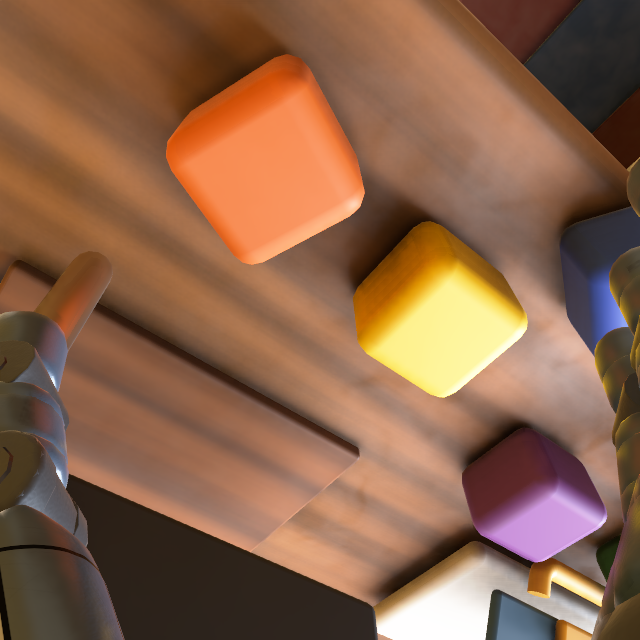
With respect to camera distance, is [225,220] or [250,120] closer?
[250,120]

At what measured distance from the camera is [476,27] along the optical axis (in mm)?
224

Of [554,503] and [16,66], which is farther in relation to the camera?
[554,503]

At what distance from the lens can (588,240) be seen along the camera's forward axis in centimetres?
24.6

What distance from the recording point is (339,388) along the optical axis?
1.059 feet

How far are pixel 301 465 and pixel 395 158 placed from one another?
193 millimetres

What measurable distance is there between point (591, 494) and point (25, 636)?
12.71 inches

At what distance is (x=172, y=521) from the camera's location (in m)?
0.209

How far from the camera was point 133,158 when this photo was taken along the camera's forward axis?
247 millimetres

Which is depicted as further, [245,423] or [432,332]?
[245,423]

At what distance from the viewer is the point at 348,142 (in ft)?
0.759

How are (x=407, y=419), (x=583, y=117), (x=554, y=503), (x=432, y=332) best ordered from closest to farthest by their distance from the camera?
(x=432, y=332) < (x=554, y=503) < (x=407, y=419) < (x=583, y=117)

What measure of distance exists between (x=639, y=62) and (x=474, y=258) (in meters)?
0.896

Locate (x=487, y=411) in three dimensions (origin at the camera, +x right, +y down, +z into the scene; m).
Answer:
(0.100, 0.055, 0.334)

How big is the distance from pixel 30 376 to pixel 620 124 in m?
1.090

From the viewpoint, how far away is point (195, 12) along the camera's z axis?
0.216 meters

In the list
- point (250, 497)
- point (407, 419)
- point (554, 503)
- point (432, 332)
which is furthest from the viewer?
point (250, 497)

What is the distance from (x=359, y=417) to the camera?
33.6 centimetres

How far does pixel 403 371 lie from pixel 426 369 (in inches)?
0.41

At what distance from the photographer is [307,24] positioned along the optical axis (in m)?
0.218

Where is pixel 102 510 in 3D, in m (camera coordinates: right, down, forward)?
(-0.075, 0.066, 0.194)

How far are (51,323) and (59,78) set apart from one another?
0.142 metres

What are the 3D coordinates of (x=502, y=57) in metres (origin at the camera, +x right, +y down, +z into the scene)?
(0.075, -0.108, 0.229)
